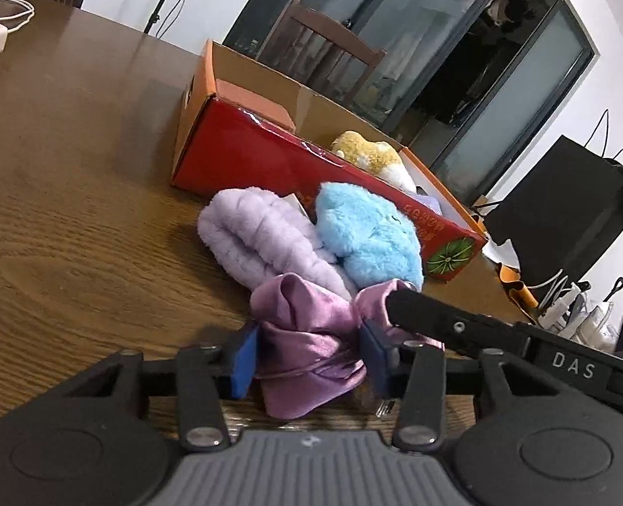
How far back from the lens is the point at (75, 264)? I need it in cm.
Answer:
It's roughly 14.6 centimeters from the lens.
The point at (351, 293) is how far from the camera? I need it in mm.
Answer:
Approximately 208 millimeters.
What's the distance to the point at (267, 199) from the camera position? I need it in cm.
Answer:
Depth: 21.5 centimeters.
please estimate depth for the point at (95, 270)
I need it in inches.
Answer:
The camera is 6.0 inches from the point at (95, 270).
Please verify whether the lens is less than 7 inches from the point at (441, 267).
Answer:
No
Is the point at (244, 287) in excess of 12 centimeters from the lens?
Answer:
Yes
